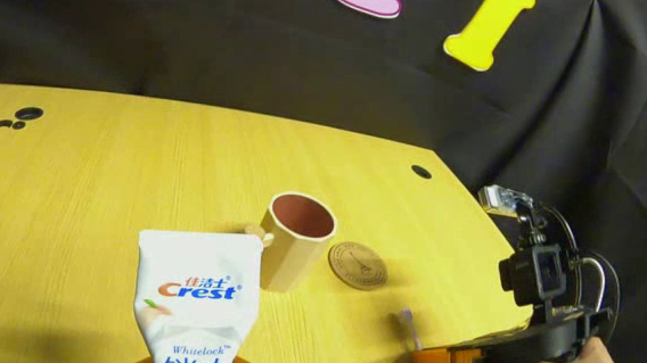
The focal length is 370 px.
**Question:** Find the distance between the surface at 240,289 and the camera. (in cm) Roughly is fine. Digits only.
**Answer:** 13

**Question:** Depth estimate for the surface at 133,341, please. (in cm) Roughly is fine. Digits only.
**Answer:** 27

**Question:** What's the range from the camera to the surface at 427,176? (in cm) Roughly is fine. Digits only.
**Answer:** 84

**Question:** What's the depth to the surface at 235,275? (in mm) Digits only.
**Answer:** 133

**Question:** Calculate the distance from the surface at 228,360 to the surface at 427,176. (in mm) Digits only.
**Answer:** 782

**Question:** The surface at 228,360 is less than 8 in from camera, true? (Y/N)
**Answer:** Y

